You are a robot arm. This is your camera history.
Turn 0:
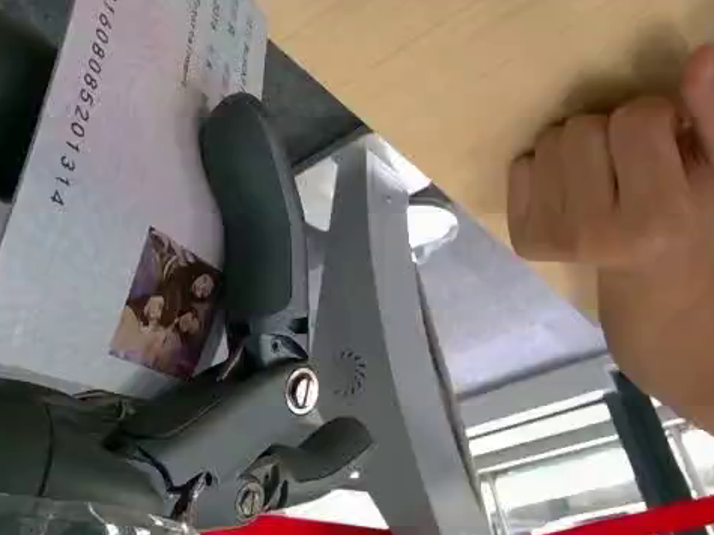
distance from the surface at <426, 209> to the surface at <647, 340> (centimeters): 128.9
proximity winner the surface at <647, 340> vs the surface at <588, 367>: surface at <647, 340>
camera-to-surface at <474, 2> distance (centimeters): 23.9
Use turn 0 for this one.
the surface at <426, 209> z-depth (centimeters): 173.2
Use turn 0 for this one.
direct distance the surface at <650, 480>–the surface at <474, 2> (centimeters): 366.0
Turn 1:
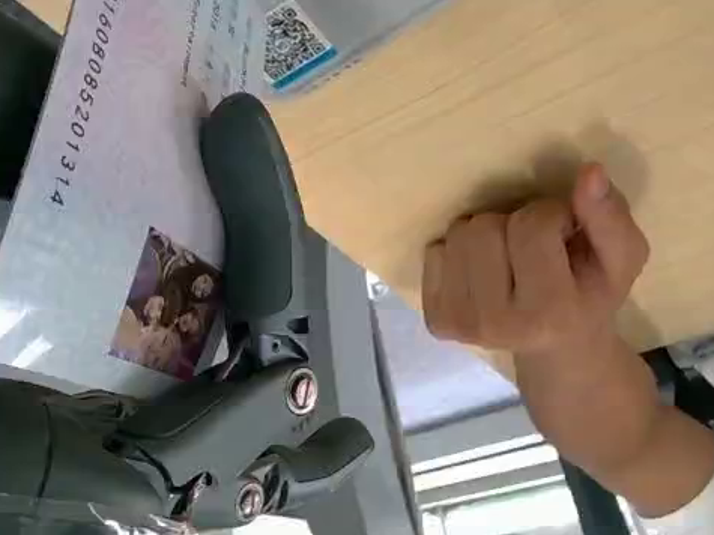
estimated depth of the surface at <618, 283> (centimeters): 33.9
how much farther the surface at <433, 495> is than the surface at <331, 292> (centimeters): 247.2
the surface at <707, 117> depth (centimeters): 30.3
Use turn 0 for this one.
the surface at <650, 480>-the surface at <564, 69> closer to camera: surface at <564, 69>
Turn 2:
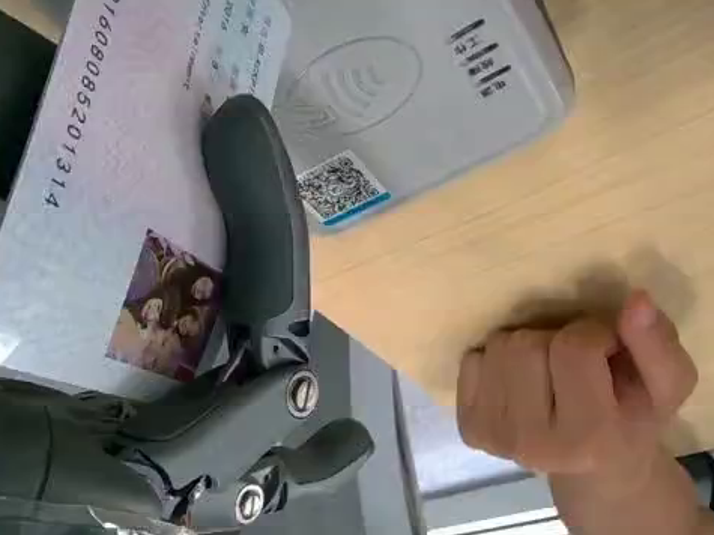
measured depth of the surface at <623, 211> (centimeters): 25.8
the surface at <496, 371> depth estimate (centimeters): 31.9
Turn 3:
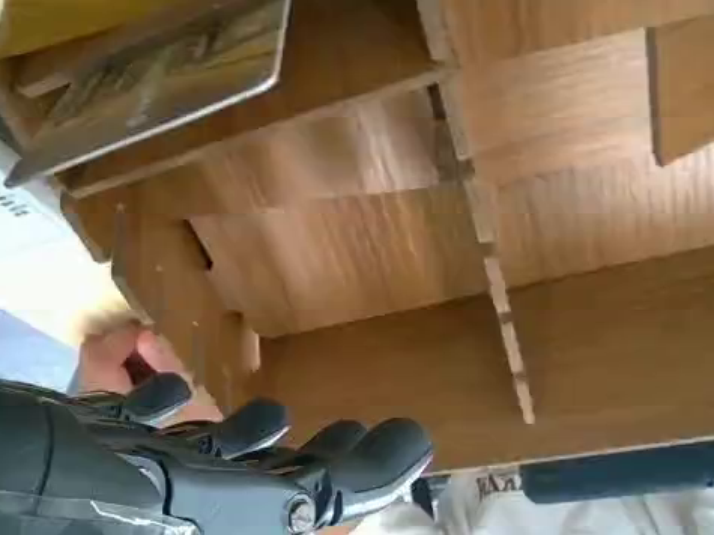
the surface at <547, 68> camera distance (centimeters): 17.6
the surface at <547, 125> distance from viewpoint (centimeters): 18.7
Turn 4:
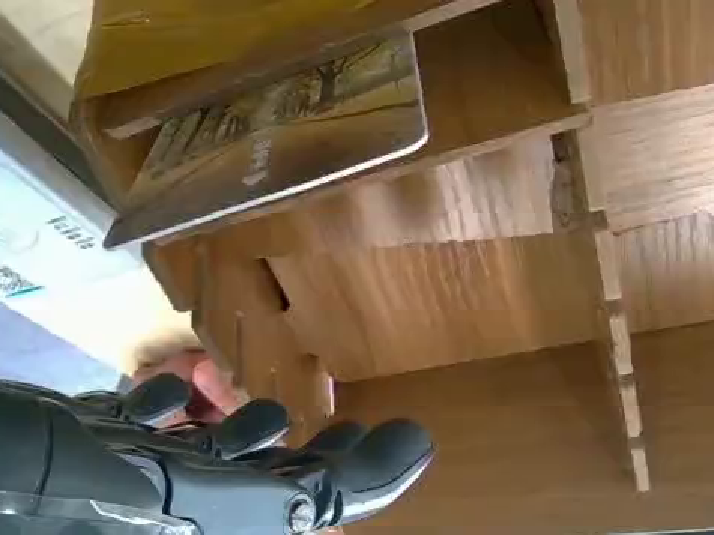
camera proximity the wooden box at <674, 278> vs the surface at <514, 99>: surface at <514, 99>
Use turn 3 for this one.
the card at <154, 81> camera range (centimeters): 12.1
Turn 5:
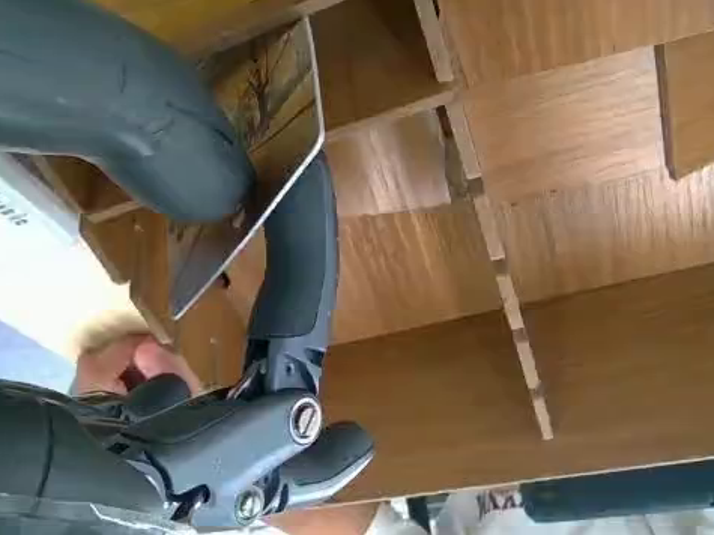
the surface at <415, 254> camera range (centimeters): 22.8
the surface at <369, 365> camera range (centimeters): 24.7
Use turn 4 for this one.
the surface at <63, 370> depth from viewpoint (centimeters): 258.5
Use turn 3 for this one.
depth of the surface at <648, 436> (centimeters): 21.3
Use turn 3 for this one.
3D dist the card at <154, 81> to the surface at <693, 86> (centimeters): 13.8
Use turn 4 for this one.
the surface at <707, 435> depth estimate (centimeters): 20.8
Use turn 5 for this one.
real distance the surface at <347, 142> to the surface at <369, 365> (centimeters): 9.9
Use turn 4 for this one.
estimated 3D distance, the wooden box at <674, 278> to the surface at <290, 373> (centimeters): 12.3
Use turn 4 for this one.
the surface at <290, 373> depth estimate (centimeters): 22.7
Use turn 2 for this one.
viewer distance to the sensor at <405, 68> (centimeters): 14.6
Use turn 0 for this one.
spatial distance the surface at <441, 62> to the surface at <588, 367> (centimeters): 359.5
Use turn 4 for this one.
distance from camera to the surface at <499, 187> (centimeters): 17.0
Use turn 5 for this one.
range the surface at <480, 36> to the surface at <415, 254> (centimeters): 8.6
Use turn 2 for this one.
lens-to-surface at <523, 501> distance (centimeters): 359.3
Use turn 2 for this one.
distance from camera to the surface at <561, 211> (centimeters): 25.2
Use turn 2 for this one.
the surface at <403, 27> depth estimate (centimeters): 13.7
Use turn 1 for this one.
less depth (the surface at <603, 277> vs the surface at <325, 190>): surface at <325, 190>
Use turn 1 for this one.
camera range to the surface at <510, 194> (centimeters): 32.3
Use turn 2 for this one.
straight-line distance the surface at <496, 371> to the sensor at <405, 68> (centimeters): 20.4
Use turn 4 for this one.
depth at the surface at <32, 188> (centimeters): 21.2
